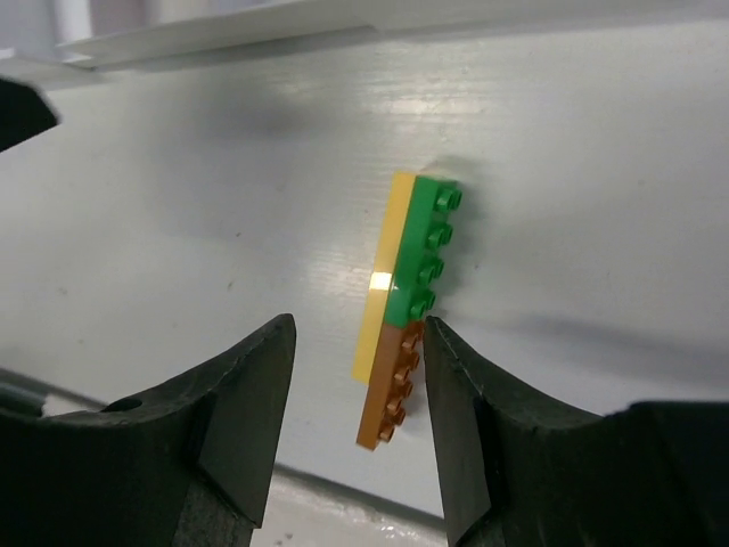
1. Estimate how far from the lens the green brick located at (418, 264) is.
7.3 inches.
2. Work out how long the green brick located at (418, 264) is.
2.5 inches.
